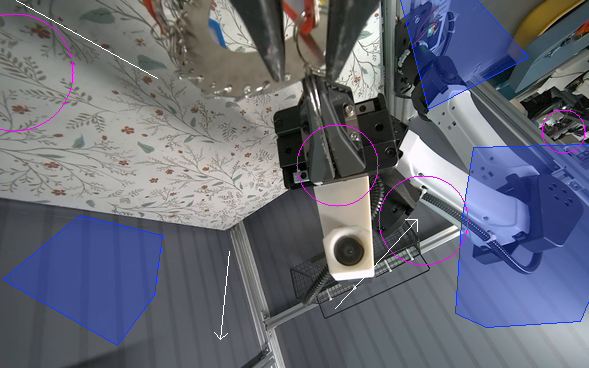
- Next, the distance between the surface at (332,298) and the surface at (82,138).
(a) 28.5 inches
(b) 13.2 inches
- (a)
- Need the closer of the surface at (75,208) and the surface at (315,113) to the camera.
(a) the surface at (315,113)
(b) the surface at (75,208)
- (a)
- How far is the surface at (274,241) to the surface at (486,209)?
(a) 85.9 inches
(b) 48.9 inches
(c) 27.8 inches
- (c)
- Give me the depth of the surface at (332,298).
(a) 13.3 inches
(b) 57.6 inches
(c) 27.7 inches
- (c)
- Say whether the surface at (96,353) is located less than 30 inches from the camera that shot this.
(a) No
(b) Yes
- (b)
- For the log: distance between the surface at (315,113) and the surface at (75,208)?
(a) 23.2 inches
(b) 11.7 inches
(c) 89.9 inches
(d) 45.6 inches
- (a)
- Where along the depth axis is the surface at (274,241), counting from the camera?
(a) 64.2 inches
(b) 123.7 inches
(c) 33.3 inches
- (c)
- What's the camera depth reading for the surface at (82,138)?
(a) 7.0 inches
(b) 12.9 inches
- (b)
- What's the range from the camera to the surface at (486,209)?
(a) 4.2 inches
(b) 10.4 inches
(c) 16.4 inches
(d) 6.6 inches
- (b)
